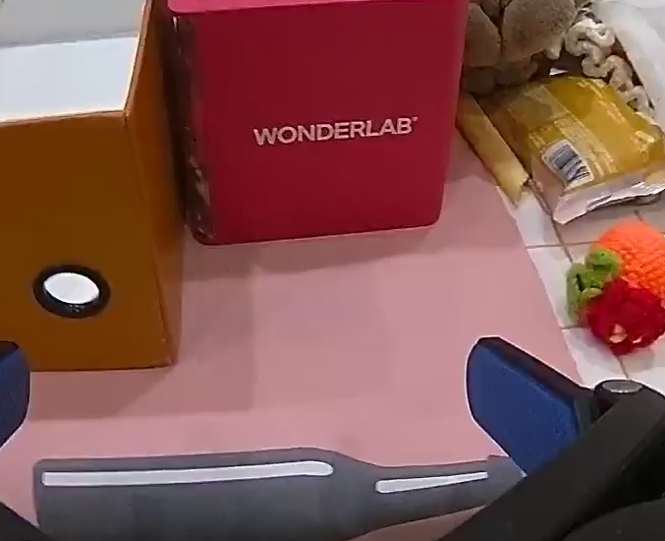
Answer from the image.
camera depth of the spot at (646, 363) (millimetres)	315
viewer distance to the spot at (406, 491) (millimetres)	275
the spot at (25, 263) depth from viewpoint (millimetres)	254
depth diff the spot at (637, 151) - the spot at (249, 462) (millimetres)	91
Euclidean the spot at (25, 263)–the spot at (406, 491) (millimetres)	167
